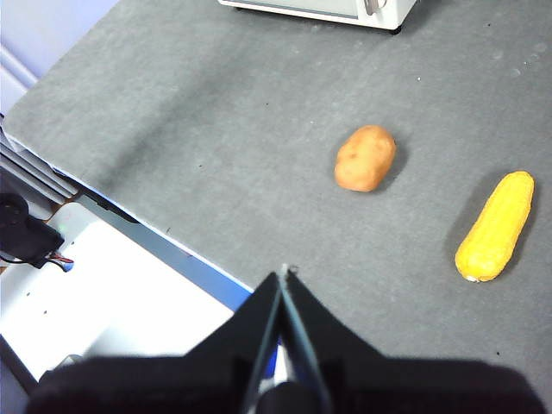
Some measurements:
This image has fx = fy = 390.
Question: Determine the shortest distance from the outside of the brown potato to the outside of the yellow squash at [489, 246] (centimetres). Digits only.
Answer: 11

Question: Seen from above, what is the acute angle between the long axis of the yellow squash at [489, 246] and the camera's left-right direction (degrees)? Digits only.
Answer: 51

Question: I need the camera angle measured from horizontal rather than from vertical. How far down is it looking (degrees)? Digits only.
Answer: 56

